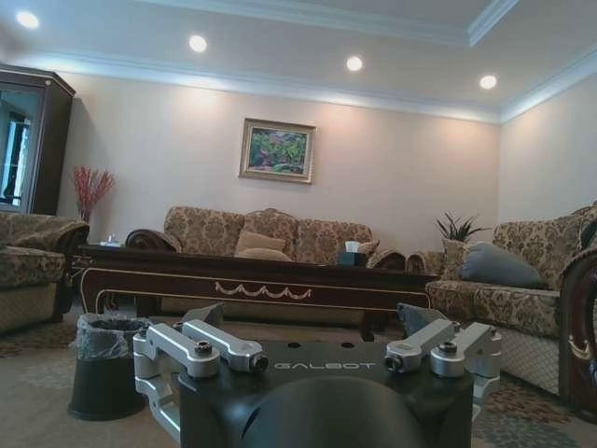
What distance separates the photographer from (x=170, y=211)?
3556 millimetres

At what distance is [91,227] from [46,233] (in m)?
1.558

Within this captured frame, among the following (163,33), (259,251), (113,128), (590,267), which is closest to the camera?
(590,267)

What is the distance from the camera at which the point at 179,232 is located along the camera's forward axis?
11.463 feet

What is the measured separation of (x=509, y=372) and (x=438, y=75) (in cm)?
302.9

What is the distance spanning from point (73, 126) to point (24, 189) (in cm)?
87.1

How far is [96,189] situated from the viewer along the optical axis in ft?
12.060

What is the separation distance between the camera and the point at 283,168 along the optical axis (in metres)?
3.995

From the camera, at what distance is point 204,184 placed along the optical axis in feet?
12.767

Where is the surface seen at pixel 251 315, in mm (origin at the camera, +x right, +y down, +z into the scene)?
(-345, 720, 2950)

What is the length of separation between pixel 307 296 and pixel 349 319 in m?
1.318

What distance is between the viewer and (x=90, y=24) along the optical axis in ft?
11.024

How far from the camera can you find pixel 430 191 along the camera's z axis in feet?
13.599

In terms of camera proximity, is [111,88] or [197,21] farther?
[111,88]

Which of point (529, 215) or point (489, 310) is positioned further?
point (529, 215)

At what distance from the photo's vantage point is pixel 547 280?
2.284m

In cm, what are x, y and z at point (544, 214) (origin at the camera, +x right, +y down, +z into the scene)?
(242.6, -11.4, 350.2)

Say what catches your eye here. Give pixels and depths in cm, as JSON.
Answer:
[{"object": "bin", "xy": [104, 378], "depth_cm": 108.4}]
